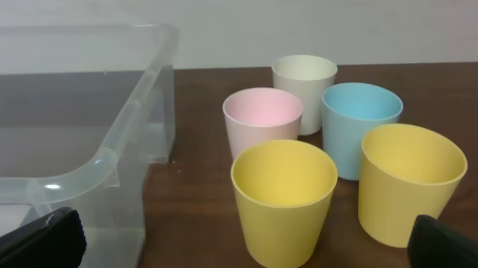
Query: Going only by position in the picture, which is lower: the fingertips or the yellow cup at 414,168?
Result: the fingertips
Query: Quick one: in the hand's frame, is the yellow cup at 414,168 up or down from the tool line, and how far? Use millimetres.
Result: down by 94
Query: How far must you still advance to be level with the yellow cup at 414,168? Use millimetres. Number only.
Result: 180
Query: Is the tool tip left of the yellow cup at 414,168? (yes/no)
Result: yes
